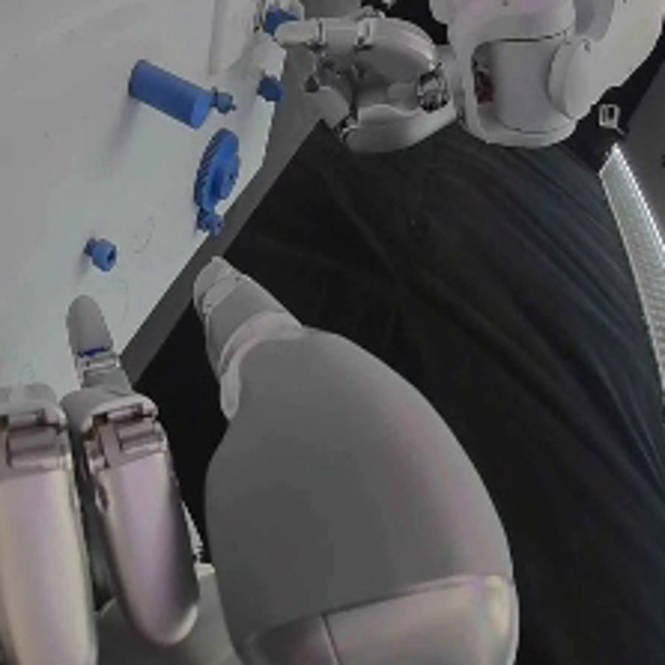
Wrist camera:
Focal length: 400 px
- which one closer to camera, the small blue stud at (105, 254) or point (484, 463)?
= small blue stud at (105, 254)
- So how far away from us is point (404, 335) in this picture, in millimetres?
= 948
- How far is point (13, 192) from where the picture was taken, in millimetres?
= 113
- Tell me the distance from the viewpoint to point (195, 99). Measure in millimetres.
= 155
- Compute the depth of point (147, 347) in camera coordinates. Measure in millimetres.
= 358
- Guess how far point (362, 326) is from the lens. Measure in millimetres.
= 909
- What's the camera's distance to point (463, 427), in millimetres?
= 888
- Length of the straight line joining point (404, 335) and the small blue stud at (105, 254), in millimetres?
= 826
